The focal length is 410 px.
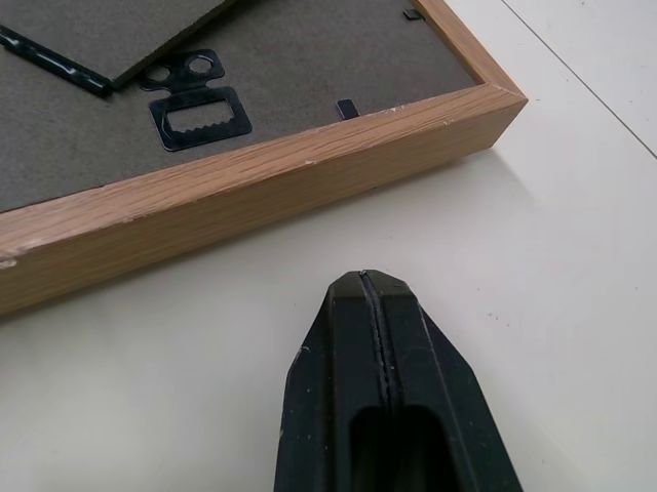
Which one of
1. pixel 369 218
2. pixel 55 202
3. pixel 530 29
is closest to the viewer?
pixel 55 202

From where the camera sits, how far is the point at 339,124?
0.348ft

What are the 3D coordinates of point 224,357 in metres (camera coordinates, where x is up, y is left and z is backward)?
(-0.027, 0.024, -0.097)

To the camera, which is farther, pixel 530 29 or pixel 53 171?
pixel 530 29

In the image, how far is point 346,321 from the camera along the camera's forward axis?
0.227 ft

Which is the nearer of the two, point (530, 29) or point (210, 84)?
point (210, 84)

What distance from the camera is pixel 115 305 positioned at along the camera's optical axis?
3.75 inches

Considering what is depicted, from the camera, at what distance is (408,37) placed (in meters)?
0.134

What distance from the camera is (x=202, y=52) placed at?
11.6cm

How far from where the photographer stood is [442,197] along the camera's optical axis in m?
0.132

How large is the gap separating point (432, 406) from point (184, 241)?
2.56 inches

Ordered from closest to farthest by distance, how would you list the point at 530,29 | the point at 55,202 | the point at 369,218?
the point at 55,202
the point at 369,218
the point at 530,29

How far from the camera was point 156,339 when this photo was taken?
0.096 m

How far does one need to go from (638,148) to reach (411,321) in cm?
15.5

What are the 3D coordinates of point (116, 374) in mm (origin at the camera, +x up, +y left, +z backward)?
(-29, 47, -91)

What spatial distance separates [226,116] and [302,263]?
0.144ft

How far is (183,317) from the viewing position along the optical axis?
0.326ft

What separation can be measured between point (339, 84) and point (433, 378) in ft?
0.297

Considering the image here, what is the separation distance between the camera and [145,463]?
8.3 centimetres

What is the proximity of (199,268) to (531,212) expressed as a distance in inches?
4.23

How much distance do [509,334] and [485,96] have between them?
0.229 feet

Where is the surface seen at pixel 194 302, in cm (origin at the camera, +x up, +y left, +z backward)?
(-1.4, 3.2, -10.2)

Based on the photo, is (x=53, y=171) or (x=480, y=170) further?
(x=480, y=170)
